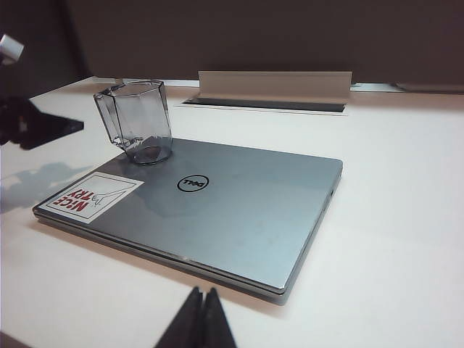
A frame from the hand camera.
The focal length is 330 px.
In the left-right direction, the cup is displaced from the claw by 13.5 cm to the left.
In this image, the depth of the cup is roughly 43.7 cm.
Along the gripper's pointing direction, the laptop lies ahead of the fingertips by 21.3 cm.
